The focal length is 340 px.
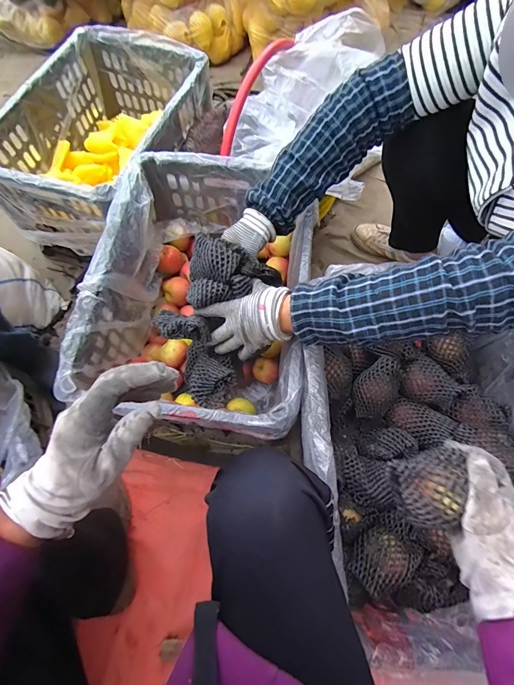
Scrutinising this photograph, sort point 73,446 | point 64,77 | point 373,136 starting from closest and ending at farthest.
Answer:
point 73,446, point 373,136, point 64,77

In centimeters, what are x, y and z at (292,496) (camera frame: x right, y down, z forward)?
(3.4, 14.6, 32.5)

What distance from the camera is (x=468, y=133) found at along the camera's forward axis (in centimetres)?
49.0

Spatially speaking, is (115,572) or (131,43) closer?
(115,572)

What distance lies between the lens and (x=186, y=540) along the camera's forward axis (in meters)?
0.650

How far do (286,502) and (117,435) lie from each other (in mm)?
166

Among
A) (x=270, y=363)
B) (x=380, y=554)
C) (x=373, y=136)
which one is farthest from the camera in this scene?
(x=270, y=363)

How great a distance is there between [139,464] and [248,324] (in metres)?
0.461

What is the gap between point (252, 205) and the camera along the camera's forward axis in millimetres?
544

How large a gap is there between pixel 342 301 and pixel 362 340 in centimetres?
5.3

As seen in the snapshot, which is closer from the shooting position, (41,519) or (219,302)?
(41,519)

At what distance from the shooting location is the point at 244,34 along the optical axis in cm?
121.7

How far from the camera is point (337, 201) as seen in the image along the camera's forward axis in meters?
0.995

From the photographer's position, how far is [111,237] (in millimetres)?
579

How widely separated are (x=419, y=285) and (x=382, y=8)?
4.590 feet

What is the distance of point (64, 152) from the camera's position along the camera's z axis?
2.727 feet

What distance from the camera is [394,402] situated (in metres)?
0.592

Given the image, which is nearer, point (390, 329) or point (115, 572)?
point (390, 329)

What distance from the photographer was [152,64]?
0.838 metres

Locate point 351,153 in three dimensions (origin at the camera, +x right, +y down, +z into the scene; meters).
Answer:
(0.146, -0.294, 0.532)

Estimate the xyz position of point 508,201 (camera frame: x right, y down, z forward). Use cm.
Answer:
(34.1, -19.1, 46.5)

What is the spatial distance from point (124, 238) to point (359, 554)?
2.043ft

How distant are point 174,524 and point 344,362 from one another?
1.514 ft
